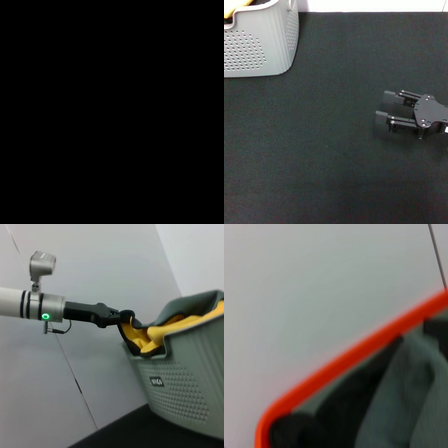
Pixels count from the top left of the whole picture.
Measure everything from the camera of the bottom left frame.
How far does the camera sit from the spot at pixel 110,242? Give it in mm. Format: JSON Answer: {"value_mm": 849}
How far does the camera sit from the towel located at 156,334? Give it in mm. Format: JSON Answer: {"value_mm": 474}
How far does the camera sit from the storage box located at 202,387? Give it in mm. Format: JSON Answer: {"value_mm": 438}
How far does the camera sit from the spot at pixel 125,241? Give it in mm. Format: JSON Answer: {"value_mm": 865}
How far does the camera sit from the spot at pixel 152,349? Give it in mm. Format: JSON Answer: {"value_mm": 517}
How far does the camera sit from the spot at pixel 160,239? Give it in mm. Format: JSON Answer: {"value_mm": 907}
